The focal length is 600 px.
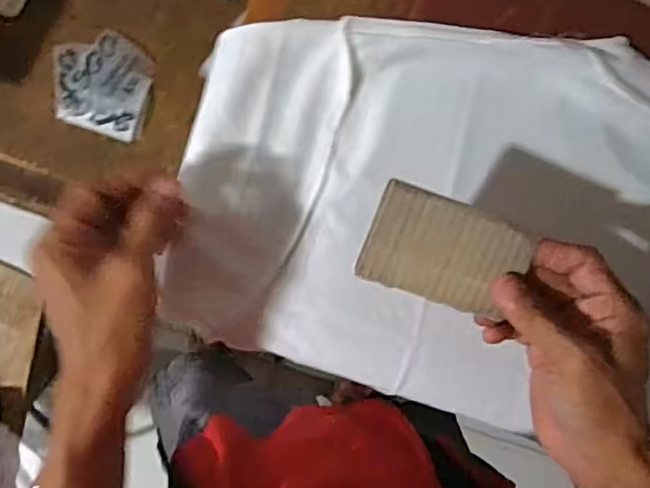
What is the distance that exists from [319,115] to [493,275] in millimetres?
162

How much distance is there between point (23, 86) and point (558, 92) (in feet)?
1.477

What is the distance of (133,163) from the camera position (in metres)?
0.544

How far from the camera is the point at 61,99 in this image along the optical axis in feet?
1.730

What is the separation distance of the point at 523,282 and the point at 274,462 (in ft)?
0.840

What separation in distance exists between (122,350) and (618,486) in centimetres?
26.7

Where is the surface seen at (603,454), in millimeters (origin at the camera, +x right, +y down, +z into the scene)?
(145, 109, 313)

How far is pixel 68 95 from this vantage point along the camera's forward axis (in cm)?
52.6

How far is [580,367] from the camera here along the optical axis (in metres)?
0.308

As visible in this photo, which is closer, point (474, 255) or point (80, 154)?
point (474, 255)

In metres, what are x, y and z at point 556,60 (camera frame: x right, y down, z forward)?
(0.161, -0.128, 0.421)

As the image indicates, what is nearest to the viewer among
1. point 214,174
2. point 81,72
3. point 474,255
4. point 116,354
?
point 116,354

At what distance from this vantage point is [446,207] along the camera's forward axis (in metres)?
0.328

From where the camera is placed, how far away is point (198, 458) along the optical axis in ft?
1.699

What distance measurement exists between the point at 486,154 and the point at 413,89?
0.069m

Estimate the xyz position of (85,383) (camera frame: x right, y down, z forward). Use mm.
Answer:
(-123, 71, 309)

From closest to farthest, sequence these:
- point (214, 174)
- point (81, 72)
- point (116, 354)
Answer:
point (116, 354) < point (214, 174) < point (81, 72)

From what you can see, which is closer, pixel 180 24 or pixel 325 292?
pixel 325 292

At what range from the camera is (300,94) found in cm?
41.2

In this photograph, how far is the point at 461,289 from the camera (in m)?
0.343

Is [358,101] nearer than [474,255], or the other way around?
[474,255]

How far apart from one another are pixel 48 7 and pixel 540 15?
0.421m

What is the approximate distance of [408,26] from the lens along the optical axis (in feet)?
1.376
